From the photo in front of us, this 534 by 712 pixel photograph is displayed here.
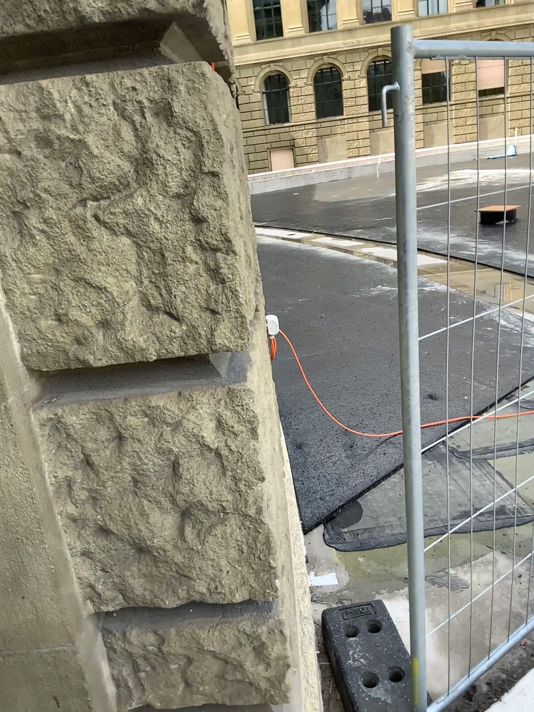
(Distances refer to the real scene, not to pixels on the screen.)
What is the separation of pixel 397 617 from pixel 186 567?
4.61 ft

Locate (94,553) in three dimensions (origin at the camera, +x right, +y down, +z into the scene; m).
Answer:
(-0.33, 0.38, 1.13)

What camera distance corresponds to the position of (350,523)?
295 centimetres

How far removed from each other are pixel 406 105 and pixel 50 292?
2.30 feet

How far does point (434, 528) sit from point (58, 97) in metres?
2.47

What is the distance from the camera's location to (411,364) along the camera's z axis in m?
1.34

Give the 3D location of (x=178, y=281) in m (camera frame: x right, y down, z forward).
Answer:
(-0.14, -0.12, 0.95)

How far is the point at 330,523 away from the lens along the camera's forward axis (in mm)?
3000

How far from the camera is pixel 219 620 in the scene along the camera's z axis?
1187 mm

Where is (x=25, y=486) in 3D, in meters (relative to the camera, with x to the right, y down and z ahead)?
(-0.42, 0.23, 1.02)

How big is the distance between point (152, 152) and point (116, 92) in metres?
0.10

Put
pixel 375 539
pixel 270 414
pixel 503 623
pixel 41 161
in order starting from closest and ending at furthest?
1. pixel 41 161
2. pixel 270 414
3. pixel 503 623
4. pixel 375 539

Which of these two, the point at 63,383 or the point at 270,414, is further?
the point at 270,414

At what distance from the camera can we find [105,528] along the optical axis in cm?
112

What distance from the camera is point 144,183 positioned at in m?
0.90

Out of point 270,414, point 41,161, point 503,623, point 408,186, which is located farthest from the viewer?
point 503,623

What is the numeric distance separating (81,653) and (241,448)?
1.73 ft

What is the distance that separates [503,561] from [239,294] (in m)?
2.19

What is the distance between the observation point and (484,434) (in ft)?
11.2

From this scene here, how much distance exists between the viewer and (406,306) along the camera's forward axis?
50.8 inches

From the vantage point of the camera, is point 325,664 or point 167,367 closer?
point 167,367

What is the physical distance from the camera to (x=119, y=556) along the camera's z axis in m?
1.14
